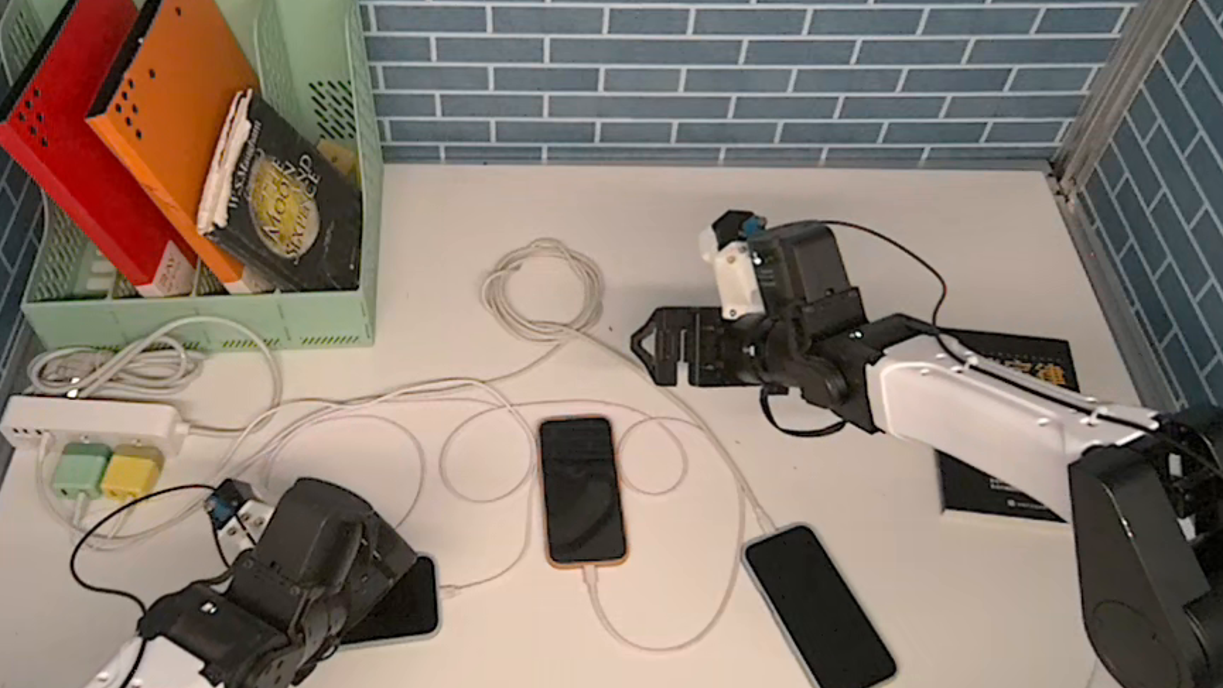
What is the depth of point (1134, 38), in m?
1.115
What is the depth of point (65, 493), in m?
0.946
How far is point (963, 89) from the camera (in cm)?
119.3
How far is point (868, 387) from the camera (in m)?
0.684
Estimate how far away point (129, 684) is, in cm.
55.6
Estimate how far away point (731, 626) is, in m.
0.888
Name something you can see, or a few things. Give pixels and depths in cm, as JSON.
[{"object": "black phone dark case", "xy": [799, 582], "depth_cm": 90.7}, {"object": "phone with pink case", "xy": [580, 464], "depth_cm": 96.6}, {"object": "orange folder", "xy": [156, 109], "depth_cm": 88.9}, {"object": "red folder", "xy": [44, 120], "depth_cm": 87.5}, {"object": "mint green perforated basket", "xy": [299, 43], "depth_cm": 107.4}, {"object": "Moon and Sixpence book", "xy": [279, 205], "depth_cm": 99.5}]
